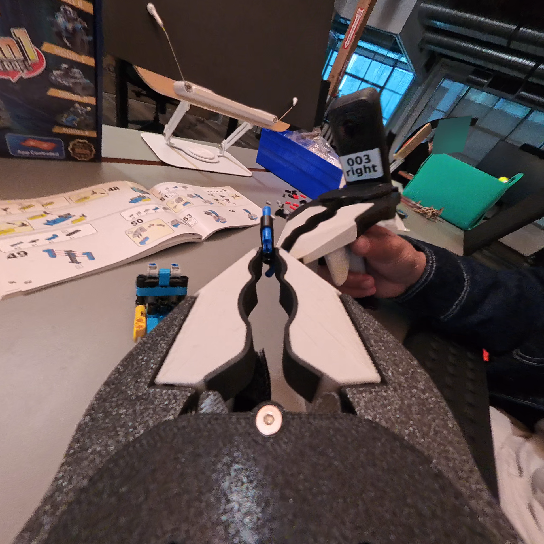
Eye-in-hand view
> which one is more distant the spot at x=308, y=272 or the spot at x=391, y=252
The spot at x=391, y=252.
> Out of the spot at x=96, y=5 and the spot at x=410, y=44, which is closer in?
The spot at x=96, y=5.
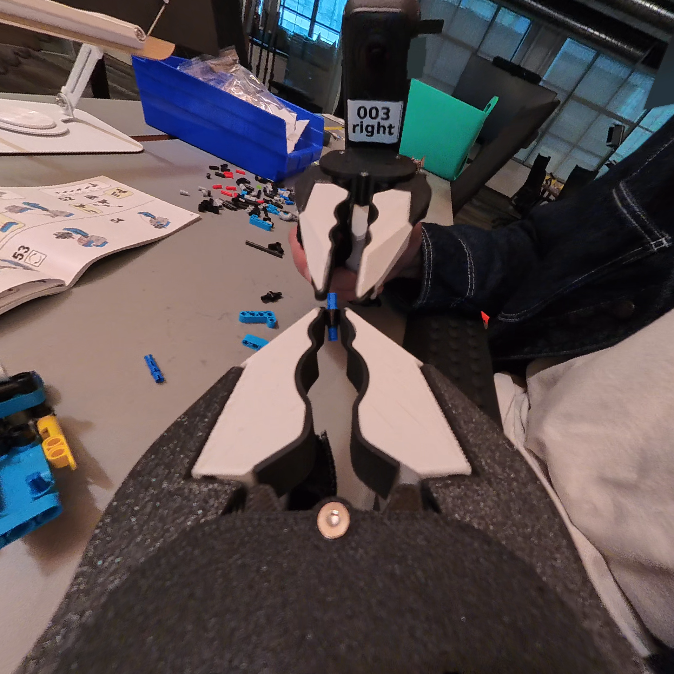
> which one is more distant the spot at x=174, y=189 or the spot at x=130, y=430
The spot at x=174, y=189.
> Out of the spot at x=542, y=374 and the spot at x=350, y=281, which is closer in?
The spot at x=350, y=281.
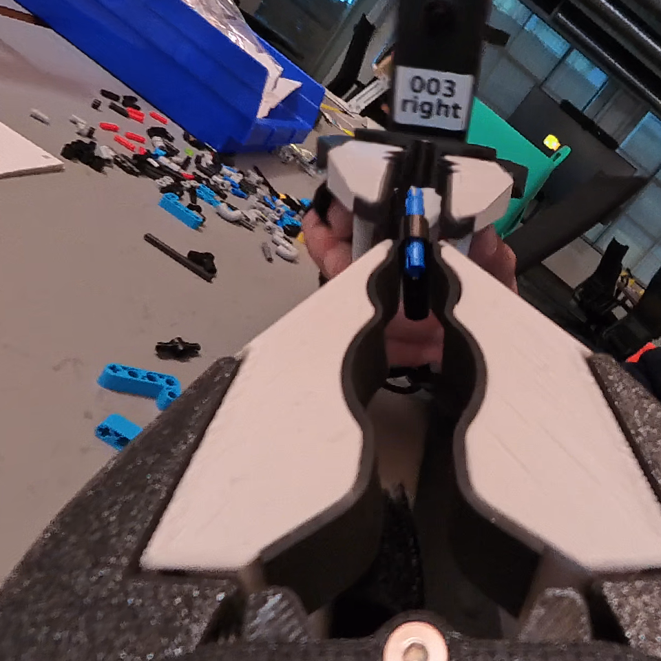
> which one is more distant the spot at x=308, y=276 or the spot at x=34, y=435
The spot at x=308, y=276.
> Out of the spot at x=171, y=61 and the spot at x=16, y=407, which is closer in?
The spot at x=16, y=407.
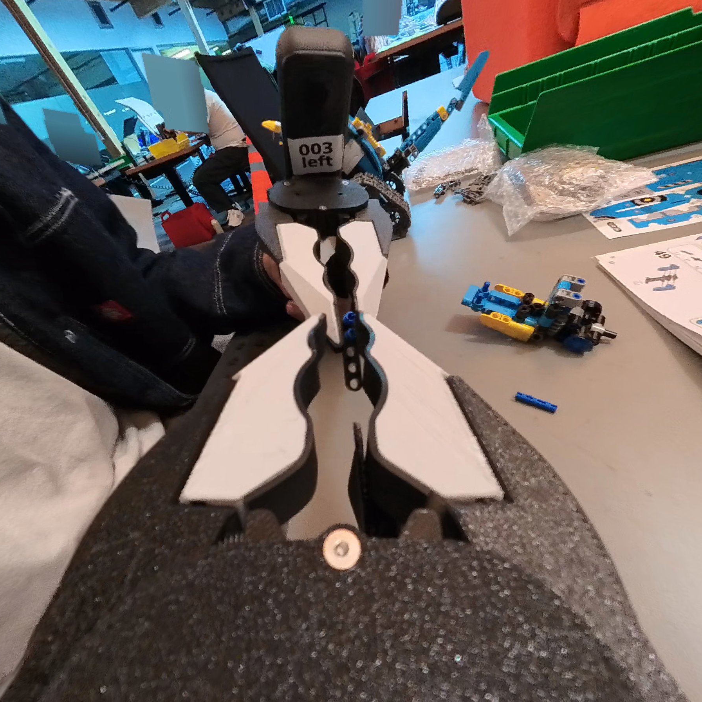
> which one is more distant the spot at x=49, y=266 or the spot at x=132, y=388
The spot at x=132, y=388.
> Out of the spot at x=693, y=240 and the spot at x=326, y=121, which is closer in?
The spot at x=326, y=121.
